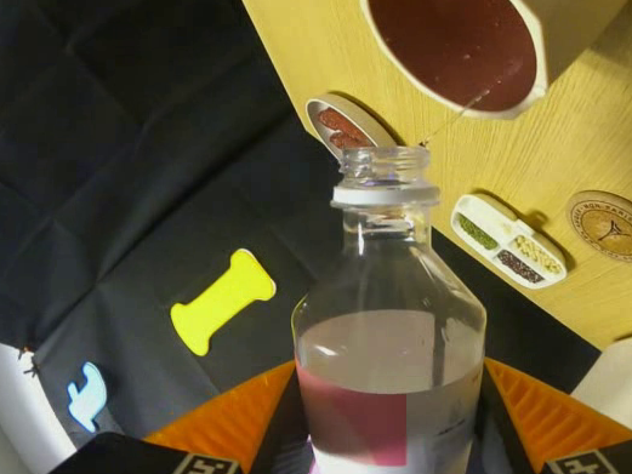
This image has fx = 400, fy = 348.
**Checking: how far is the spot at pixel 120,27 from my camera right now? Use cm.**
71.3 cm

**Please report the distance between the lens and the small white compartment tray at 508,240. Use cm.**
38.6 cm

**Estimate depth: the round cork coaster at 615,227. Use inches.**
9.4 in

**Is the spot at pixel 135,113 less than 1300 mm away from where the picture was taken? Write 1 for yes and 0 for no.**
1

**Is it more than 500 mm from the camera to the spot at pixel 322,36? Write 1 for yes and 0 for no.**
0

